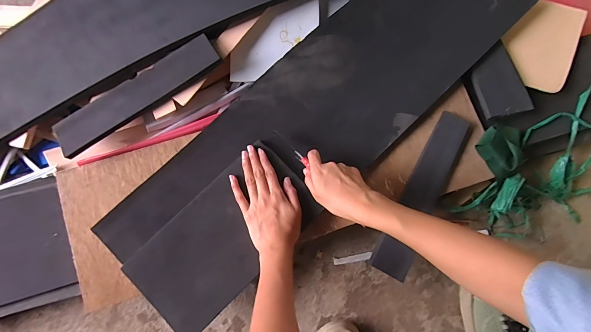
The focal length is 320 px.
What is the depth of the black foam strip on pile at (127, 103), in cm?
50.0
